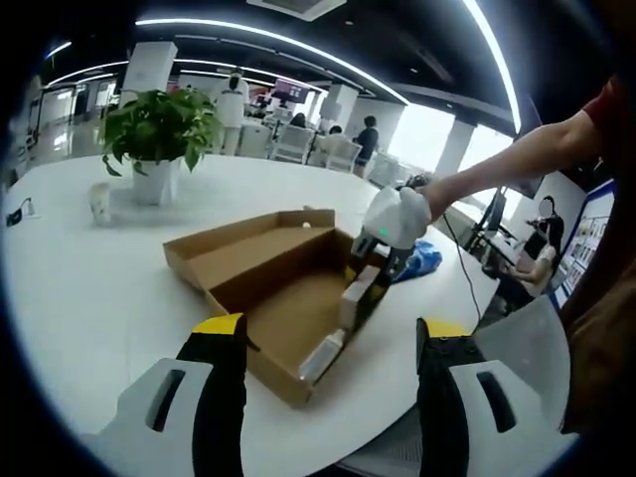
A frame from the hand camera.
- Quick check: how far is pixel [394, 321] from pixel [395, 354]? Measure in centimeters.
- 7.9 cm
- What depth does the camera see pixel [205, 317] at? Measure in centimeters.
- 25.4 cm
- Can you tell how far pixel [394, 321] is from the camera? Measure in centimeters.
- 37.1 cm
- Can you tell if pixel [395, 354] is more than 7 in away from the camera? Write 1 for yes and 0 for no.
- 1
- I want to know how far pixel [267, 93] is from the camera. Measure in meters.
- 5.389 m
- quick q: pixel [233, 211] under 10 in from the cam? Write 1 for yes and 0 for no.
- 0
